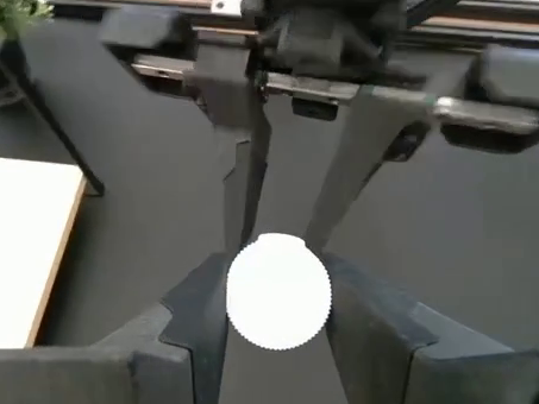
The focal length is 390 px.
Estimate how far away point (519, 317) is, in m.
0.323
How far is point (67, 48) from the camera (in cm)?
46.2
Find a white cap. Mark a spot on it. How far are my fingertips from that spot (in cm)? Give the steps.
Where the fingertips would meet: pixel (274, 276), depth: about 11.0 cm
White cap: pixel (279, 282), depth: about 8.9 cm
Ahead = object depth - fingertip depth = 8.9 - 11.0 = -2.1 cm
Right of the fingertips: about -0.1 cm
Down from the fingertips: about -0.2 cm
Straight-line distance = sqrt(ahead^2 + right^2 + down^2) = sqrt((-2.1)^2 + (-0.1)^2 + (-0.2)^2) = 2.1 cm
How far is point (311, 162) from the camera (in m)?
0.392
